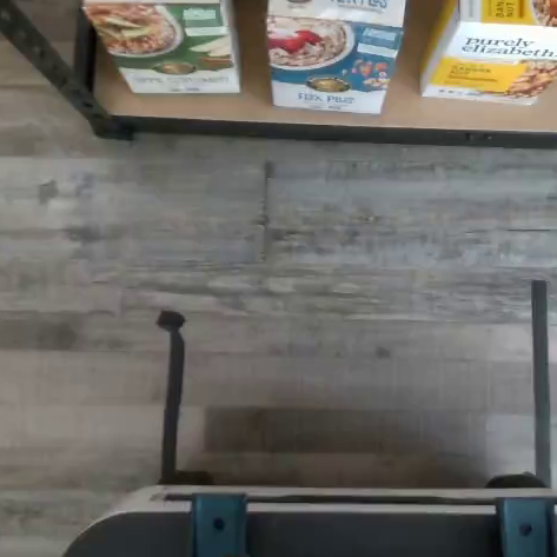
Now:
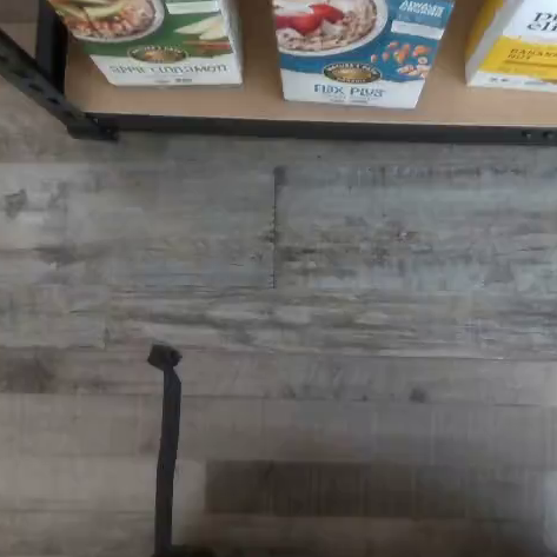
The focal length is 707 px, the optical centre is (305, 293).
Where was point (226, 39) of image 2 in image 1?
[229, 56]
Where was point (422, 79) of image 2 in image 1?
[383, 90]
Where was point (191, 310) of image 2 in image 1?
[194, 281]
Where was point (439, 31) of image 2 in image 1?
[394, 51]
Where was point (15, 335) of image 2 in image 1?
[45, 301]
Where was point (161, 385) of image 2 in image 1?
[168, 342]
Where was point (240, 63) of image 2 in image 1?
[239, 75]
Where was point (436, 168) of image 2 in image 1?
[398, 165]
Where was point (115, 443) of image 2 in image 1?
[129, 392]
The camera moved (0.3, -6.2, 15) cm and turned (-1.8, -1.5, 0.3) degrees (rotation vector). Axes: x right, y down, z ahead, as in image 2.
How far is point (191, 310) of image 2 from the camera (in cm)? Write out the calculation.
Match in image 1: (194, 281)
Lens distortion: small
With the camera's turn undone = (194, 281) rotated by (1.8, 1.5, -0.3) degrees = (213, 259)
Parallax in y = 259 − 310 = -51 px
Pixels from centre = 259 − 293 = -34 px
Depth = (focal length × move down − pixels from centre × move ahead) / parallax = (707 × (-6.2) − (-34) × 15) / (-51) = (-4383.4 − (-510)) / (-51) = -3873.4 / (-51) = 75.9 cm
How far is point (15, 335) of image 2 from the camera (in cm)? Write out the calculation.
Match in image 1: (45, 301)
Lens distortion: small
With the camera's turn undone = (45, 301) rotated by (1.8, 1.5, -0.3) degrees = (66, 280)
Parallax in y = 280 − 335 = -55 px
Pixels from centre = 280 − 293 = -13 px
Depth = (focal length × move down − pixels from centre × move ahead) / parallax = (707 × (-6.2) − (-13) × 15) / (-55) = (-4383.4 − (-195)) / (-55) = -4188.4 / (-55) = 76.2 cm
